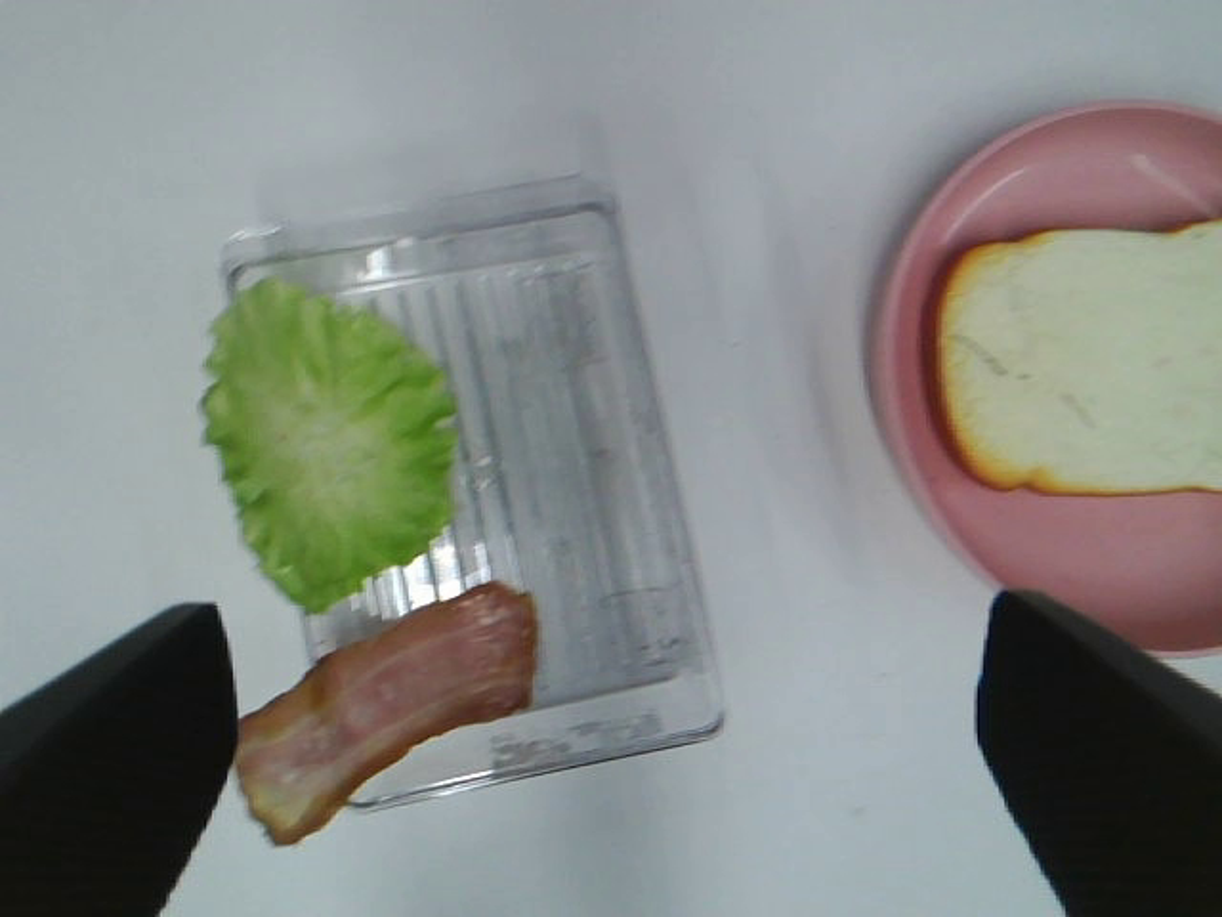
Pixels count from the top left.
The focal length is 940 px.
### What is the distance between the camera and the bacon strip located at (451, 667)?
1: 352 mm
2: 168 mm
1

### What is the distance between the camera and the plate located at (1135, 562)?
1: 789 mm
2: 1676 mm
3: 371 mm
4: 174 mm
3

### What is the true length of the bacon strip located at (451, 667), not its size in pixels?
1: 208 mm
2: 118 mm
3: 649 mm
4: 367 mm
2

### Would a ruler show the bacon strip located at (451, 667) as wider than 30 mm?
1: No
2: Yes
2

